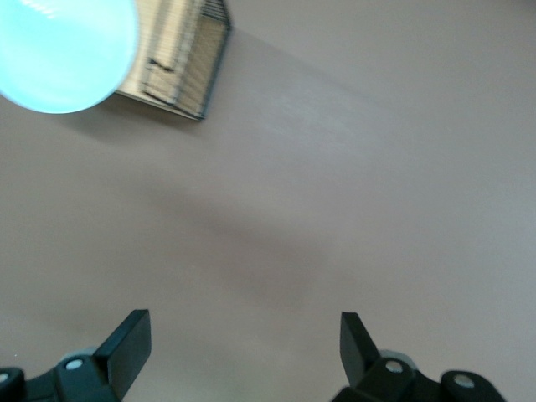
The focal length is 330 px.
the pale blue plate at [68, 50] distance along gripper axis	8.9 inches
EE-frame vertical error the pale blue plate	8.1 inches up
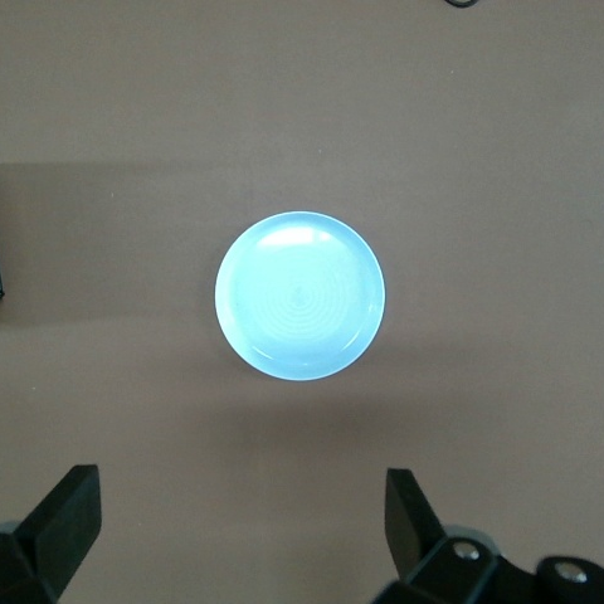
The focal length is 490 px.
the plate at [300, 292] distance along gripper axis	15.3 inches
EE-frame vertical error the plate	1.1 inches up
